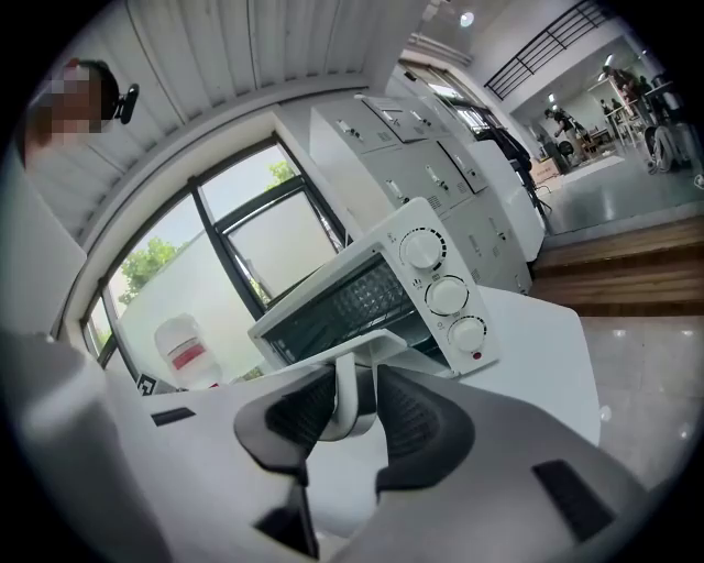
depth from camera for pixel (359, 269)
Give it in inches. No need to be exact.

10

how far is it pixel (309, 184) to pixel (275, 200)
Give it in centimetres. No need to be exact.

33

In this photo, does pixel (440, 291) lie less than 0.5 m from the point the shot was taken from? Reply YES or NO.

YES

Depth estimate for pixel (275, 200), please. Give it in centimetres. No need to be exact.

129

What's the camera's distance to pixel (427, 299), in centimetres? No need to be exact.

20

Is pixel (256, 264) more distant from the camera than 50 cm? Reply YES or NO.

YES

